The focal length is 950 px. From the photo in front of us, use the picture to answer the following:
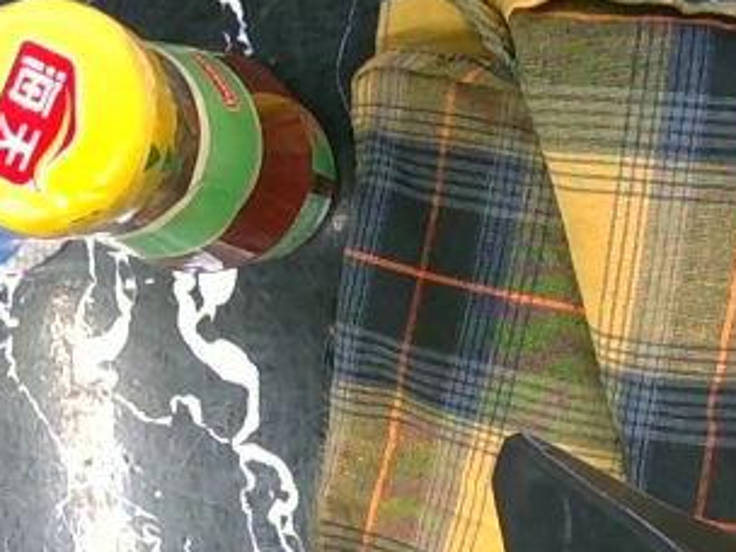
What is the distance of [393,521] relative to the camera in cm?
29.9

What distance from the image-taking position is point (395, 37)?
0.977 feet

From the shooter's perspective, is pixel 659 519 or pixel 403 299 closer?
pixel 659 519

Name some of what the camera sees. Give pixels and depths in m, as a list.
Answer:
- plaid cloth (662, 277): 0.261 m
- yellow-capped sauce bottle (64, 112): 0.125 m

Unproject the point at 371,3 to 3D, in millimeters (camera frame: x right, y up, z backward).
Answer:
(0, 86, -310)

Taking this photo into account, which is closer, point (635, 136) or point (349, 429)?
point (635, 136)

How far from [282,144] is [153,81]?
0.074 meters

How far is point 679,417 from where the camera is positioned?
26.5 centimetres

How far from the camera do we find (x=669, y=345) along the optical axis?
10.36 inches

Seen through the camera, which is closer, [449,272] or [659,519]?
[659,519]

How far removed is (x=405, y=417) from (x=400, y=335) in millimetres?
28

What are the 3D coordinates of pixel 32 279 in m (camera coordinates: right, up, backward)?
(-0.117, -0.001, -0.321)

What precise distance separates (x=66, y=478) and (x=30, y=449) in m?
0.017

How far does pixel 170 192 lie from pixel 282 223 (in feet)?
0.241

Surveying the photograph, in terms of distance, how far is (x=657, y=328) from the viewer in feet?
0.862

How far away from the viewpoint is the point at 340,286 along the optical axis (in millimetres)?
296

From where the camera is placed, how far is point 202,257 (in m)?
0.200

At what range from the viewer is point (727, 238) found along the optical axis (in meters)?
0.261
